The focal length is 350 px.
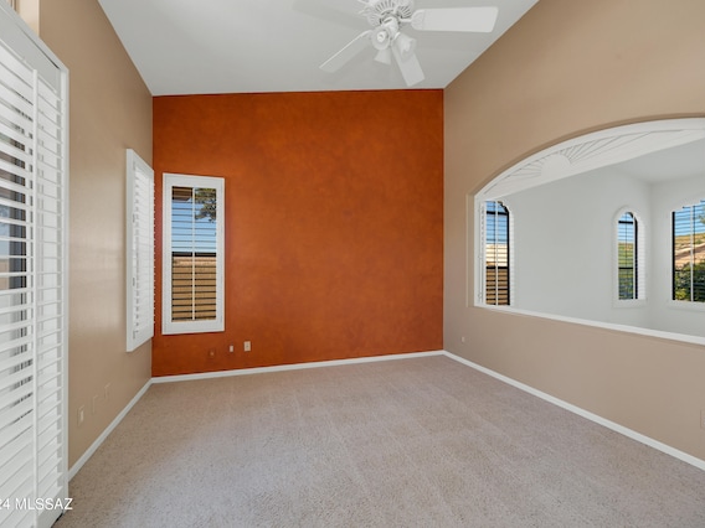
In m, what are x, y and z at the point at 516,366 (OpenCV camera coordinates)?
(1.80, 1.12, 3.83)

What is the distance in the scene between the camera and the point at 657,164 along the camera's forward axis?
5.62 metres

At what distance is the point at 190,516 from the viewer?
6.32ft

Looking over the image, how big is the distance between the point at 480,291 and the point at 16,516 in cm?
451

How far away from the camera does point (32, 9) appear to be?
1.94m

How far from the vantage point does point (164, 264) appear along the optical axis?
4.11 meters

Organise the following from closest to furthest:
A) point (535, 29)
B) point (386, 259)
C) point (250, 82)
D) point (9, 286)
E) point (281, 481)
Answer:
point (9, 286), point (281, 481), point (535, 29), point (250, 82), point (386, 259)

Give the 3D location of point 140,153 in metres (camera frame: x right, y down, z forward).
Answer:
(-2.18, -1.15, 3.73)

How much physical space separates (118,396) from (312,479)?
77.4 inches

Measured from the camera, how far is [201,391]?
12.7 feet

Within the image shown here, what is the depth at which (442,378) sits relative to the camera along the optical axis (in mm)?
4127

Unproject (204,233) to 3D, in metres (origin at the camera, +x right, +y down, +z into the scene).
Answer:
(-1.75, -0.36, 4.24)

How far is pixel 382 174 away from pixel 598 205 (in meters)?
4.00

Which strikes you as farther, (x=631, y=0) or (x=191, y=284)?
(x=191, y=284)

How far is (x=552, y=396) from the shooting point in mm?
3376

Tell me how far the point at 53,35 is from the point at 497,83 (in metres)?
4.02

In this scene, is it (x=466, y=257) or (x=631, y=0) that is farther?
(x=466, y=257)

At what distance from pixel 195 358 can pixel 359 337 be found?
2.05 m

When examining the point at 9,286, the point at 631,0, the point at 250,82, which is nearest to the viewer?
the point at 9,286

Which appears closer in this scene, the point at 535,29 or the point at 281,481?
the point at 281,481

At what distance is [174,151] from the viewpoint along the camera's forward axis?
165 inches

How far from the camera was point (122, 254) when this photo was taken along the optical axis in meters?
3.26

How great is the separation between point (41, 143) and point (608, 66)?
3899 mm
